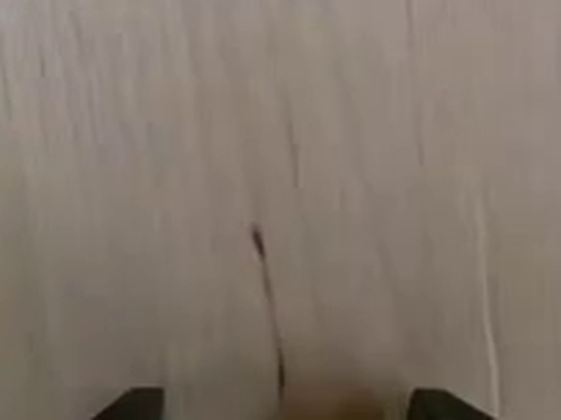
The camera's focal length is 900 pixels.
Prompt: Along the viewing direction, how far away is the point at x=263, y=335?
Response: roughly 10.5 cm

Prompt: What distance separates the point at x=485, y=87 from the point at x=266, y=352?
Response: roughly 3.9 cm

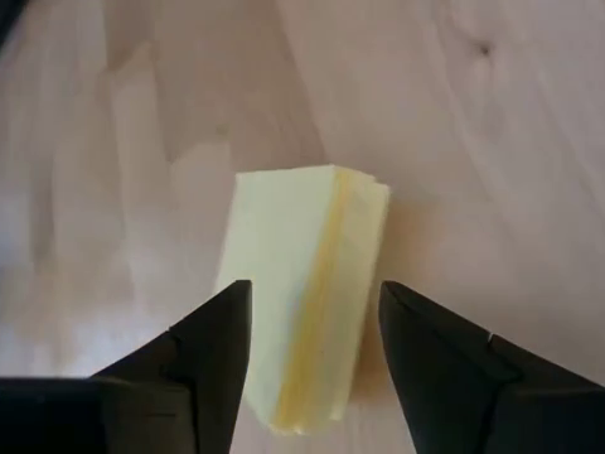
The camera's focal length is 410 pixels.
Prompt: Along the viewing direction, how far away is the point at x=543, y=331?
Response: roughly 11.5 cm

Prompt: What distance separates the point at x=543, y=331 from the point at x=522, y=92?
Response: roughly 7.1 cm

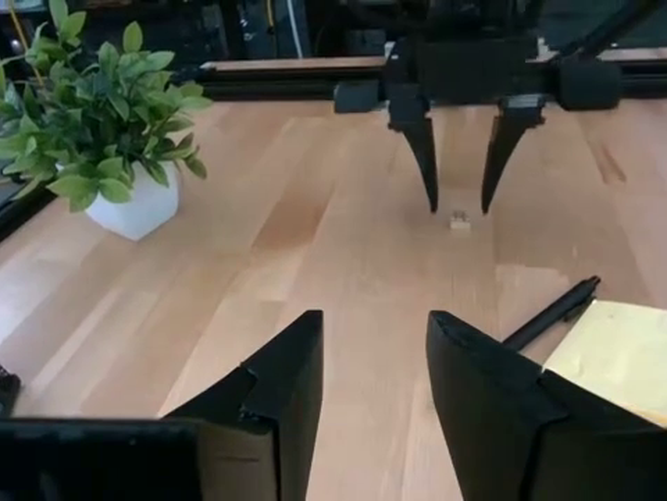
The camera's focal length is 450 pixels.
Prompt: Along the viewing direction, how far away is the point at x=124, y=156?
Response: roughly 33.2 cm

Prompt: What distance separates the point at x=217, y=312 from the point at x=345, y=368?
Response: roughly 10.3 cm

